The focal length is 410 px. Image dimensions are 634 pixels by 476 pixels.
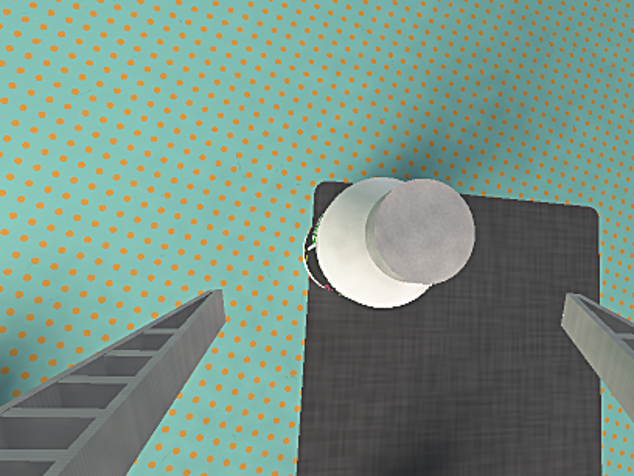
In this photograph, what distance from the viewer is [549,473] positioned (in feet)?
0.857

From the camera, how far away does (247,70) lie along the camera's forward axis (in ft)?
0.866

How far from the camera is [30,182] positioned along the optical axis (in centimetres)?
24.9

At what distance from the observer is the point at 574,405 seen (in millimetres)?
266

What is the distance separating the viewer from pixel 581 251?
0.276 m

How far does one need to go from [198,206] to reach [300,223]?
0.060 m

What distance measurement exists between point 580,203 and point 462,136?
105 mm

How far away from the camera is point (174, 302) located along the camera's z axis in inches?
9.86

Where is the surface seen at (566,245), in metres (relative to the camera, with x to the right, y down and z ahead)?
(0.183, 0.005, 0.275)

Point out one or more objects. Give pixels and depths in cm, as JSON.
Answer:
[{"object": "bottle", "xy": [397, 238], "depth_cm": 11.1}]

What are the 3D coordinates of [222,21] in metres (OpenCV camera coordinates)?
(-0.057, -0.136, 0.265)

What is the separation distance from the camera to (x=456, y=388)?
260mm

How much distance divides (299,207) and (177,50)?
0.119 m

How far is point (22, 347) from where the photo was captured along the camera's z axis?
24.3 centimetres

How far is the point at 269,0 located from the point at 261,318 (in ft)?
0.661
